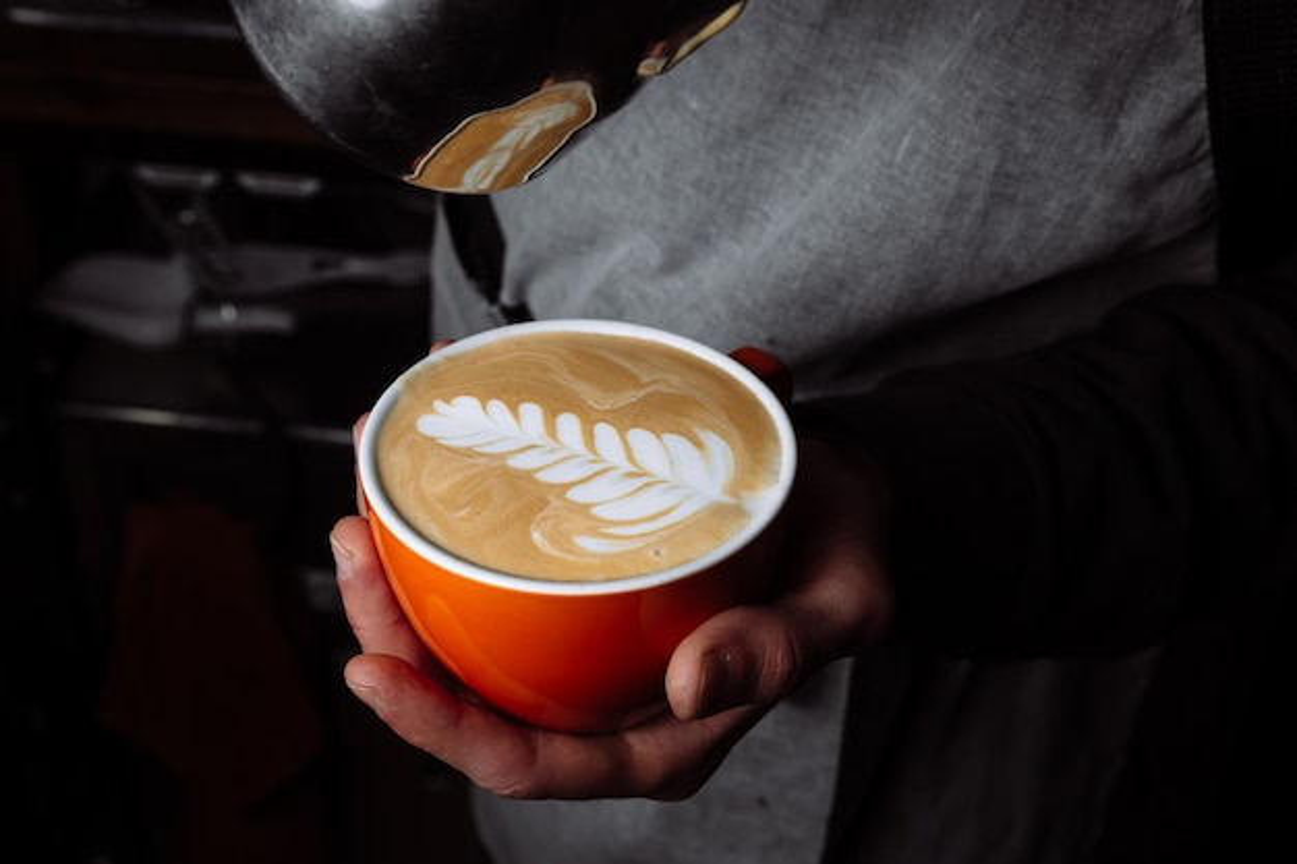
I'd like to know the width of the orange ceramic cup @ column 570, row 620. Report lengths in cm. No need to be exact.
10cm
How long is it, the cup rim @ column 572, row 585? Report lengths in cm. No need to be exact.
11cm
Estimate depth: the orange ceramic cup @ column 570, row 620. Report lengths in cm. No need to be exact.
48cm
